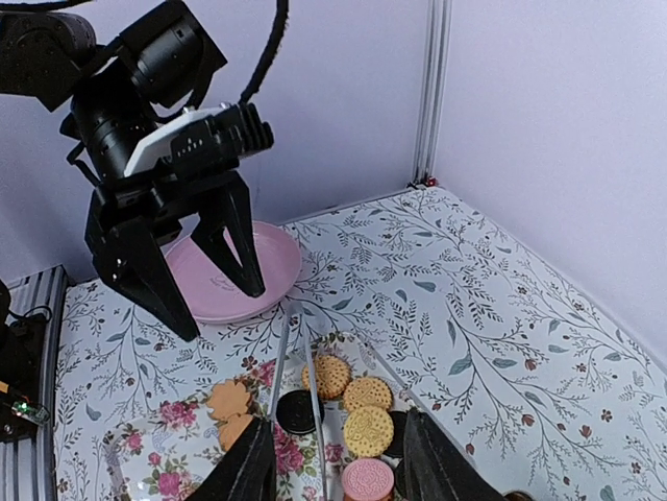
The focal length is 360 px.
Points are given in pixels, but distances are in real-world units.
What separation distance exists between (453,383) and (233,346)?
0.812 feet

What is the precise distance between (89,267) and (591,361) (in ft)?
2.548

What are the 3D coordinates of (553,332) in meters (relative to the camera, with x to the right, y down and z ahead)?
(0.283, 0.109, 0.390)

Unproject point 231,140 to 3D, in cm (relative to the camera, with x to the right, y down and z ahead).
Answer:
(-4.6, -4.8, 14.8)

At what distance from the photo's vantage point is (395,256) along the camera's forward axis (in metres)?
0.513

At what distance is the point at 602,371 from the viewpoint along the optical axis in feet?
1.100

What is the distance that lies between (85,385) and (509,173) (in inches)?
27.08

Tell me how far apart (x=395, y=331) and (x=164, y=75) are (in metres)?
0.349

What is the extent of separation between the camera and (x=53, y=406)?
29.3 cm

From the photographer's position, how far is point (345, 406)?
1.047ft

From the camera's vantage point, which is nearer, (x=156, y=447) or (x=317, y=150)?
(x=156, y=447)

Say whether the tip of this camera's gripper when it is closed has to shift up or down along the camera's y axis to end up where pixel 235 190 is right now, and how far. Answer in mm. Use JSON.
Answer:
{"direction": "up", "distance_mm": 91}

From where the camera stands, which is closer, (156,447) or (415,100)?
(156,447)

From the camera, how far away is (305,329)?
1.336 ft

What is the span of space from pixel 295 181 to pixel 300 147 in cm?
6.4

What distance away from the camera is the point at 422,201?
63.6 cm

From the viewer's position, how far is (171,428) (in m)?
0.296

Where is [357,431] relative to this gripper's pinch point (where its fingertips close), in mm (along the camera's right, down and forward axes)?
(20, 112, 197)

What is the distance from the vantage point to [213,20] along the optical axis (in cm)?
40.9

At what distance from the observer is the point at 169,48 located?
198mm

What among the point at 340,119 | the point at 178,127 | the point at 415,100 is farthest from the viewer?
the point at 415,100

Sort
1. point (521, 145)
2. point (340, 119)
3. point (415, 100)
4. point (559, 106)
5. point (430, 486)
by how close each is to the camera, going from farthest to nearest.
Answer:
1. point (415, 100)
2. point (340, 119)
3. point (521, 145)
4. point (559, 106)
5. point (430, 486)

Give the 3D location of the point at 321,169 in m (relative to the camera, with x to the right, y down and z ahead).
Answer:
(-0.024, -0.143, 0.638)

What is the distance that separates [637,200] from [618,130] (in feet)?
0.311

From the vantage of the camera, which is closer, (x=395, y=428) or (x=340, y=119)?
(x=395, y=428)

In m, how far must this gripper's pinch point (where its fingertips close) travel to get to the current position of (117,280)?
0.176

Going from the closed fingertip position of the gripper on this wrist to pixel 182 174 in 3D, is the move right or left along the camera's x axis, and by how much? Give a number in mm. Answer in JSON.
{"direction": "left", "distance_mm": 78}
